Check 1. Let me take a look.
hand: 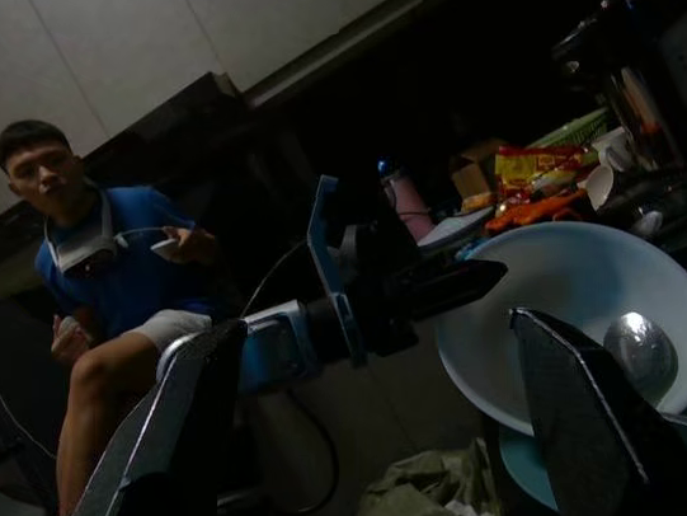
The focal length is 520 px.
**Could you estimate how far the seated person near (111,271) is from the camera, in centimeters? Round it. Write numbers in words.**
one hundred nineteen centimetres

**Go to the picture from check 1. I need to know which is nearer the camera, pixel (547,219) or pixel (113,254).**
pixel (547,219)

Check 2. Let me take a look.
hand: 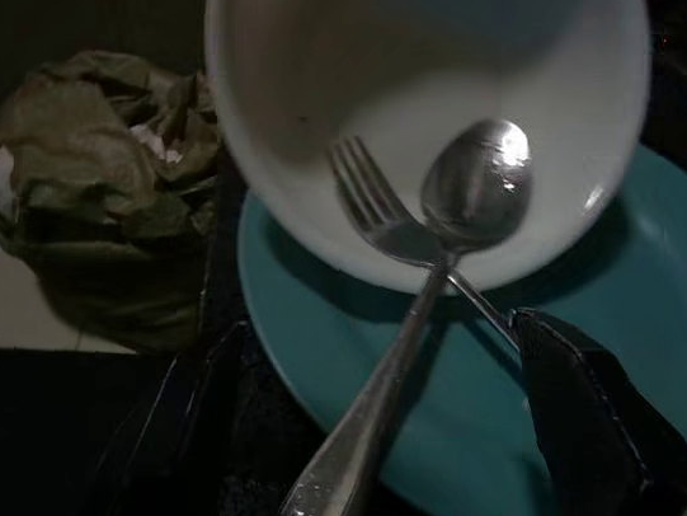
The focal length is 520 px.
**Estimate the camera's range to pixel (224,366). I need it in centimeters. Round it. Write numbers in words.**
nine centimetres

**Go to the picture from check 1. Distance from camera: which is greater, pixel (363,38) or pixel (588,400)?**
pixel (363,38)

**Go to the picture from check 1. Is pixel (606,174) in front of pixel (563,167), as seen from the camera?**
yes

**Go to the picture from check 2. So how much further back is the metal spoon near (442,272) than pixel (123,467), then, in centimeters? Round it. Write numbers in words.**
ten centimetres

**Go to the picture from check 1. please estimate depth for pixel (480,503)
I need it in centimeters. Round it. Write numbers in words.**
one hundred twenty-six centimetres

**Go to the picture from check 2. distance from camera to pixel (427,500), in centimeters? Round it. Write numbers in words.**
thirteen centimetres

